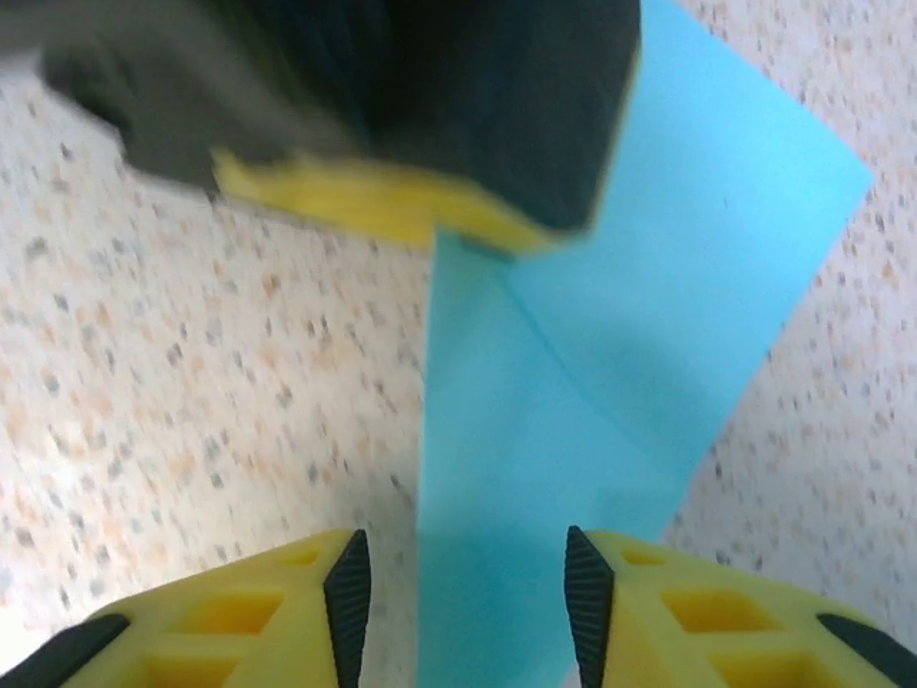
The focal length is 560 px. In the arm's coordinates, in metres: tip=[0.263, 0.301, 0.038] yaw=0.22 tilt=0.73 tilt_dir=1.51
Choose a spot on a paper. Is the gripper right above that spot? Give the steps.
Paper: pixel (591, 366)
Going straight down, the gripper lands at: (436, 541)
Gap right in the picture ≈ 0.038 m
Gap up in the picture ≈ 0.039 m
Picture right, in the arm's axes = (cos(yaw), sin(yaw)) = (cos(0.22), sin(0.22)) = (0.976, 0.218)
Picture up, in the arm's axes = (-sin(yaw), cos(yaw)) = (-0.218, 0.976)
Move = gap right × picture right + gap up × picture up = 0.038 × (0.976, 0.218) + 0.039 × (-0.218, 0.976) = (0.029, 0.046) m
Goal = tip + move = (0.263, 0.301) + (0.029, 0.046) = (0.292, 0.347) m
Distance to move = √(0.029² + 0.046²) = 0.054 m
Lined up (within 0.02 m)? 0.054 ≥ 0.02, so no
